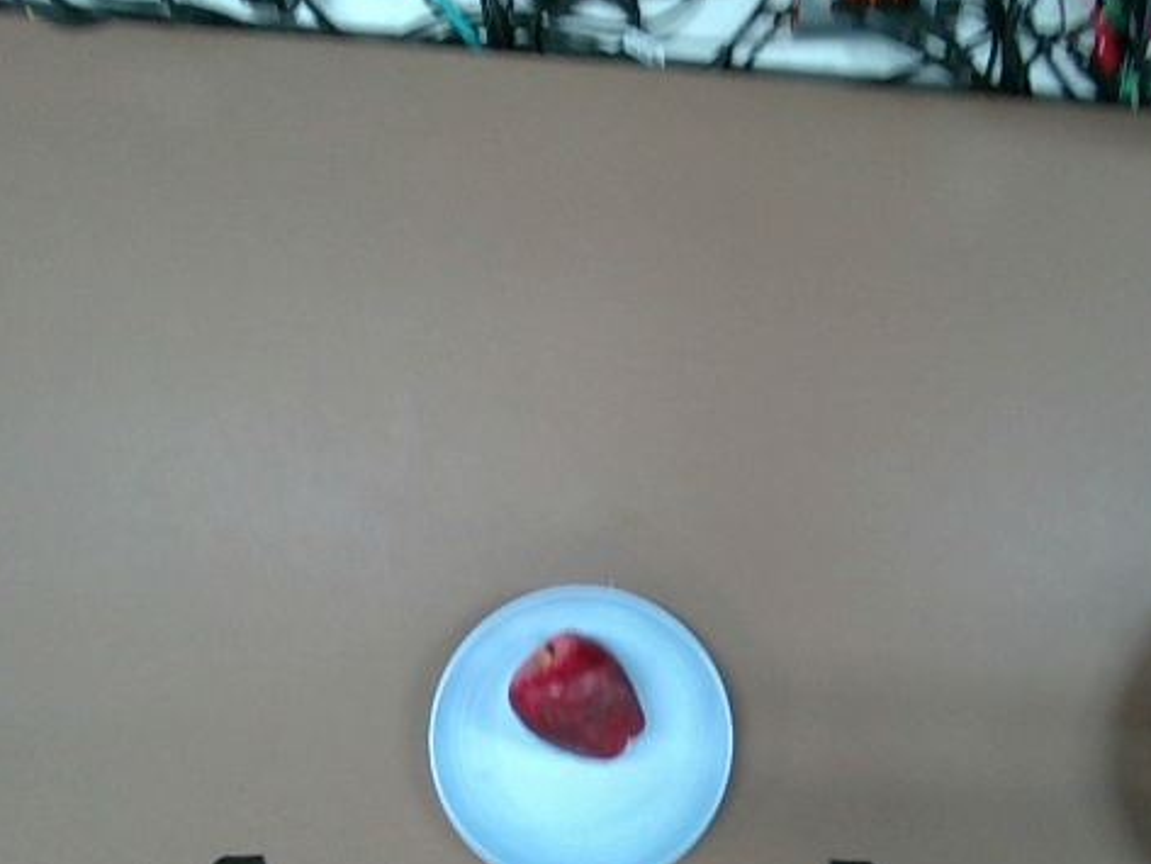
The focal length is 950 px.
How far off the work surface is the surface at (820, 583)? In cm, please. 0.0 cm
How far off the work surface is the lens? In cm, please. 64.9 cm
